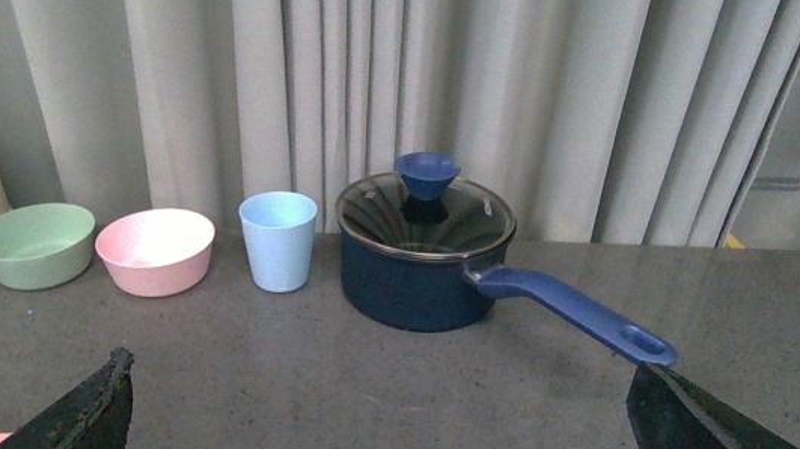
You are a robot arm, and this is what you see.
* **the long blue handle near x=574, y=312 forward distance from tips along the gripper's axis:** 0.279 m
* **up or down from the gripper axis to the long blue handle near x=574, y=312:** Down
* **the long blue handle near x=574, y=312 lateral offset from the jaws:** Right 0.172 m
